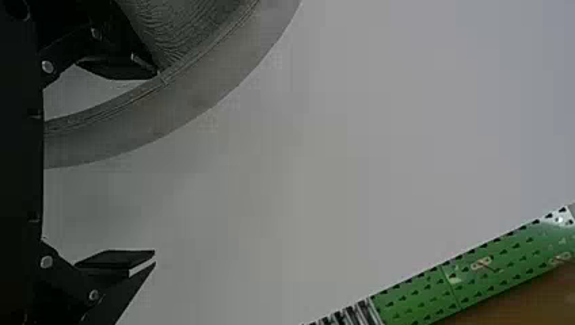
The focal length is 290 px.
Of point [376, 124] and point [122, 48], point [122, 48] is higher.
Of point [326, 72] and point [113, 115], point [326, 72] is lower.
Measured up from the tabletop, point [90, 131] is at 112mm.
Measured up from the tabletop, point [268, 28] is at 98mm.
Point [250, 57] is 98mm above the tabletop.
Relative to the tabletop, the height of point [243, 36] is 103mm.
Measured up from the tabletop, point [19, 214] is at 145mm.
